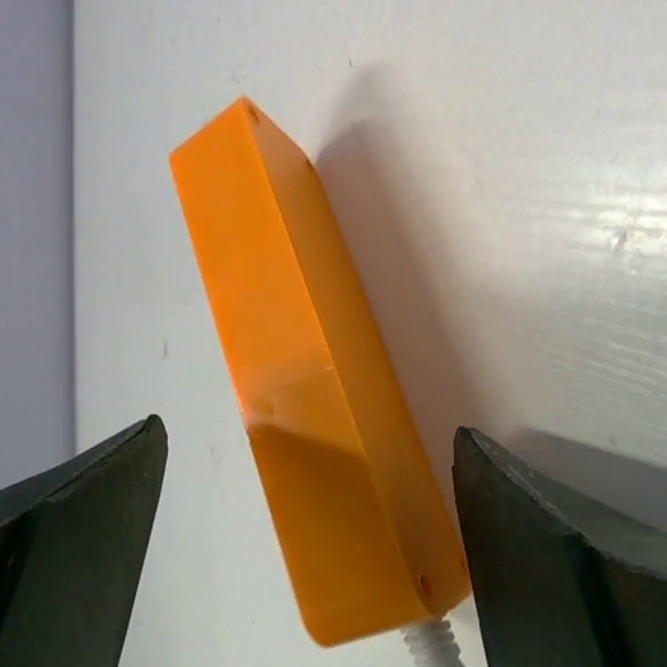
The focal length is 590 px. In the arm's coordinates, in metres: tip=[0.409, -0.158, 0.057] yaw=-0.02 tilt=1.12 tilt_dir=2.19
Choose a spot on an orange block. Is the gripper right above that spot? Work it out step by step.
Orange block: at (366, 530)
Where the gripper would land: (330, 434)
Offset right in the image ≈ 0.012 m
Offset up in the image ≈ -0.023 m
Image right, in the arm's axes = (cos(yaw), sin(yaw)) = (cos(-0.02), sin(-0.02)) = (1.000, -0.020)
Image up, in the arm's axes = (-sin(yaw), cos(yaw)) = (0.020, 1.000)
Move = offset right × image right + offset up × image up = 0.012 × (1.000, -0.020) + (-0.023) × (0.020, 1.000) = (0.012, -0.023) m
New position = tip + move = (0.409, -0.158) + (0.012, -0.023) = (0.421, -0.181) m
Distance to move = √(0.012² + (-0.023)²) = 0.026 m
Lined up (within 0.02 m)? 0.026 ≥ 0.02, so no
